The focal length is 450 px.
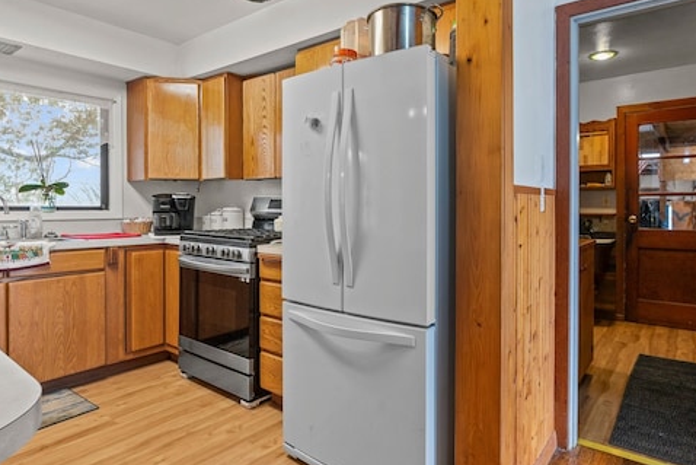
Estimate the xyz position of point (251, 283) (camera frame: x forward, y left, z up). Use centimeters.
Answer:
(256, 52, -28)

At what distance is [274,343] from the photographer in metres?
2.49

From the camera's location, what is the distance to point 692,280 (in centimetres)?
385

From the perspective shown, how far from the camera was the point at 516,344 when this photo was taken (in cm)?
158

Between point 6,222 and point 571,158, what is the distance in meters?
3.56

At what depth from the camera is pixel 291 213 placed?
203 centimetres

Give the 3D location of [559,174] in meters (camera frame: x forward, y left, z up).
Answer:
(2.01, -0.99, 0.27)

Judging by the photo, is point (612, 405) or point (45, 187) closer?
point (612, 405)

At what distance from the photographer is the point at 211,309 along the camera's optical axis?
112 inches

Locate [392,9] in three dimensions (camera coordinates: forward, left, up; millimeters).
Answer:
(1762, -179, 882)

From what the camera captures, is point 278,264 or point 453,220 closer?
point 453,220

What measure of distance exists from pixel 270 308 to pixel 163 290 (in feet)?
3.98

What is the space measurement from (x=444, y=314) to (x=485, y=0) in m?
1.09

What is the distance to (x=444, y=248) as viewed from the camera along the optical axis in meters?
1.63

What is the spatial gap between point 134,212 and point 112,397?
1.62 meters

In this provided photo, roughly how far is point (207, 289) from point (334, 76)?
1.65 meters

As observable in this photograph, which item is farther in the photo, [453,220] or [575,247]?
[575,247]

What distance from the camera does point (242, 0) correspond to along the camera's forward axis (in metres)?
2.93

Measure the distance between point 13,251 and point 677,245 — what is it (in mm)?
5029

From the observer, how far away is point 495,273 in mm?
1460

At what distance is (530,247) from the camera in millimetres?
1716

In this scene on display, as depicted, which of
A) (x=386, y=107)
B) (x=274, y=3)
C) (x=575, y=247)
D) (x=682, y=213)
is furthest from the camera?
(x=682, y=213)

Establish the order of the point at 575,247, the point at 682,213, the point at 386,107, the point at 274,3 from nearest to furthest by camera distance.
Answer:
the point at 386,107
the point at 575,247
the point at 274,3
the point at 682,213
